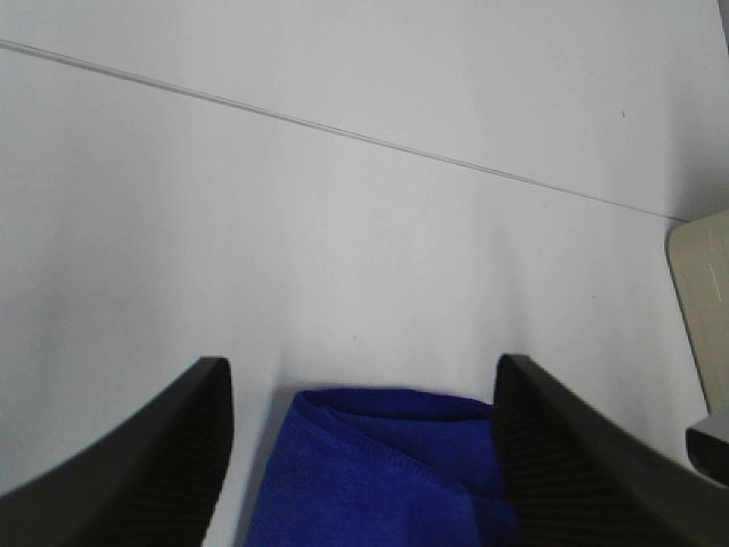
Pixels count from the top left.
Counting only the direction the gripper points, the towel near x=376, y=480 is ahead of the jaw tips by 0.102 metres.
